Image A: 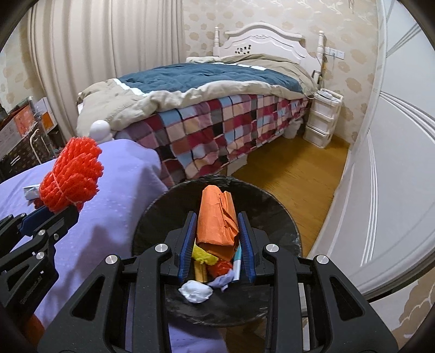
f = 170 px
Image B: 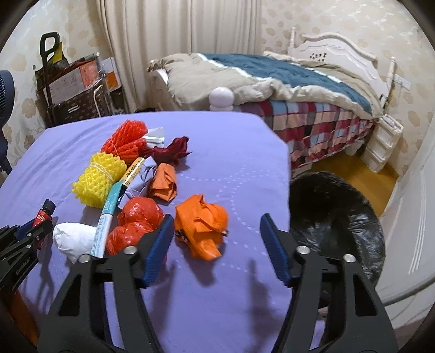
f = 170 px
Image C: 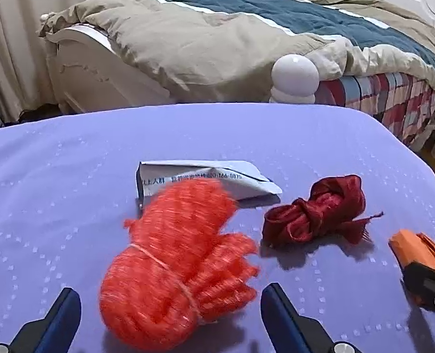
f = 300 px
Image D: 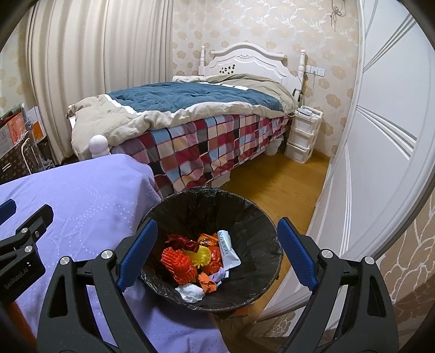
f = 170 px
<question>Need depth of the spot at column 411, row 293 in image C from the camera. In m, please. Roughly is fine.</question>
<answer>0.14m or so.</answer>
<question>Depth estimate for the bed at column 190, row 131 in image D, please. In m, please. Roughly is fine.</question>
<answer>0.66m or so.</answer>
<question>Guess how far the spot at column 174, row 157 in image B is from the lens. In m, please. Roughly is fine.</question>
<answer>About 0.22m from the camera.</answer>
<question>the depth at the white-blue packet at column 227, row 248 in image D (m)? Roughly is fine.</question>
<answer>I'd say 0.33m.</answer>
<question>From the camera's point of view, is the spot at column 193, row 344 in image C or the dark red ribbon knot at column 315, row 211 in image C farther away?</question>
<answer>The dark red ribbon knot at column 315, row 211 in image C, it's more distant.</answer>
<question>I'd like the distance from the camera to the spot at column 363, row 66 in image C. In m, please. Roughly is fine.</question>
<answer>Estimated at 0.50m.</answer>
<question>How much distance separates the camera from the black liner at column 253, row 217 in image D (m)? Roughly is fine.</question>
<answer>Roughly 0.35m.</answer>
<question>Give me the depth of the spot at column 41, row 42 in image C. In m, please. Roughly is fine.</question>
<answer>1.38m from the camera.</answer>
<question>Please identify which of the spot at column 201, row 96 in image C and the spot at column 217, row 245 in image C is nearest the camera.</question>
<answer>The spot at column 217, row 245 in image C, it seems.</answer>
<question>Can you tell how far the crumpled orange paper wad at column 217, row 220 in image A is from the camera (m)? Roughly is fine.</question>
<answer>0.11m or so.</answer>
